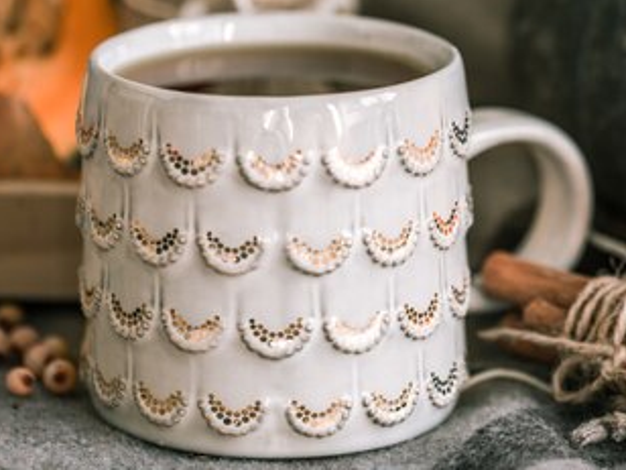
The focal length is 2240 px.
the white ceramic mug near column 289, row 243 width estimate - 11 cm
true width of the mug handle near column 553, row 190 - 3 cm
